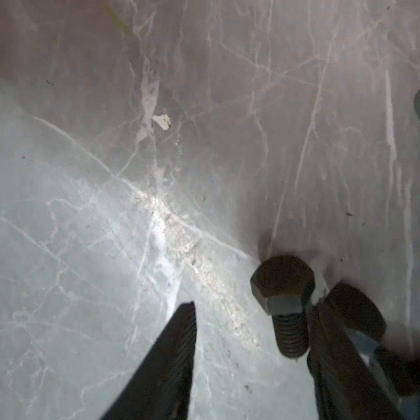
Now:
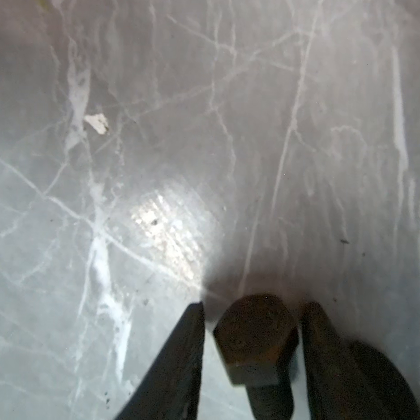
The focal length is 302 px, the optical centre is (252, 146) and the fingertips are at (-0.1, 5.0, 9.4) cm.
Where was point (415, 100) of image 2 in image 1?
[402, 109]
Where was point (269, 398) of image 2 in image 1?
[292, 327]
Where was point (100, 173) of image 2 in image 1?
[162, 160]
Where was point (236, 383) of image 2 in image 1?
[267, 312]
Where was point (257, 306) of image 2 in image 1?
[283, 262]
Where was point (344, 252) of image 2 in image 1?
[349, 222]
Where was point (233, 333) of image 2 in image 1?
[266, 279]
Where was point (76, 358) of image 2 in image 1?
[134, 309]
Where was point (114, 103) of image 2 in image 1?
[176, 106]
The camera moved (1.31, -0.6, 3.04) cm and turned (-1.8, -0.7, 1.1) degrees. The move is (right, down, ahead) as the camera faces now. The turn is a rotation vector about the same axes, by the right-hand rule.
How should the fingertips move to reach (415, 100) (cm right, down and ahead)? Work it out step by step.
In image 1: (402, 109)
Lens distortion: small
Corrected for the turn = (402, 109) rotated by (1.8, 0.7, -1.1) degrees = (406, 96)
Shift in x = 406 - 415 = -9 px, too small to triangulate
Depth ≈ 8.5 cm
Right of the camera = (x - centre x) · depth / focal length = (415 - 252) · 8.5 / 302 = 4.6 cm
Down from the camera = (y - centre y) · depth / focal length = (100 - 146) · 8.5 / 302 = -1.3 cm
Offset = (right, down, depth) - fingertips = (4.6, -1.3, 8.5) - (-0.1, 5.0, 9.4) = (4.7, -6.3, -0.9) cm
Between the fingers? no
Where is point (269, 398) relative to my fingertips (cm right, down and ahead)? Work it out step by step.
In image 1: (292, 327)
Lens distortion: small
Corrected for the turn = (292, 327) rotated by (1.8, 0.7, -1.1) degrees = (298, 314)
Shift in y = 314 - 398 = -84 px
Pixels from centre = 314 - 146 = 168 px
Depth = (focal length · move down - pixels from centre · move ahead) / shift = (302 · (-0.6) - 168 · 3.04) / (-84) = (-181.2 - 510.72) / (-84) = -691.92 / (-84) = 8.2 cm
Right of the camera ≈ 0.5 cm
Down from the camera ≈ 6.4 cm
Offset = (right, down, depth) - fingertips = (0.5, 6.4, 8.2) - (-0.1, 5.0, 9.4) = (0.6, 1.4, -1.2) cm
Between the fingers? yes
